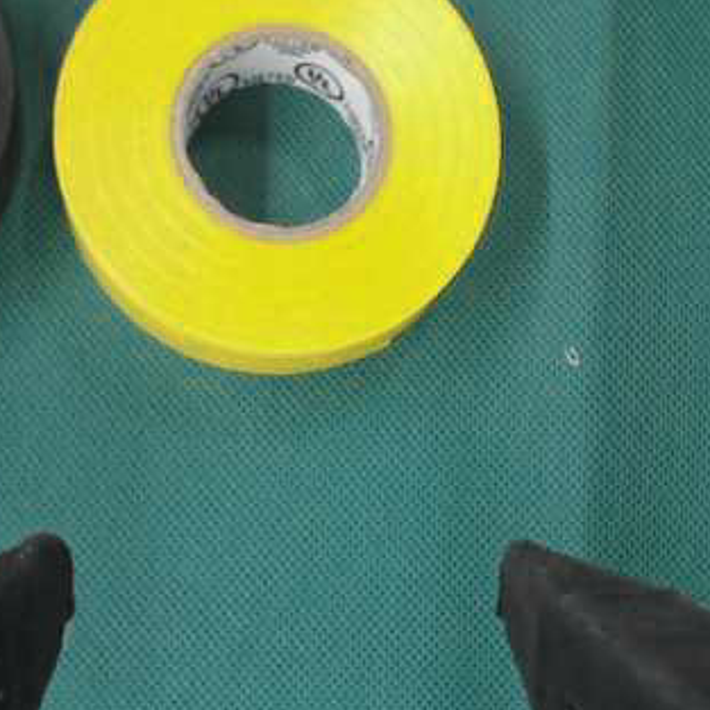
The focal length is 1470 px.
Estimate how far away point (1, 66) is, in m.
0.238
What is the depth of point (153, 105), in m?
0.239
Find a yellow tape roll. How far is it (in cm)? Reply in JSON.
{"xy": [361, 32], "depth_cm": 24.4}
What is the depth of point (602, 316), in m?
0.262
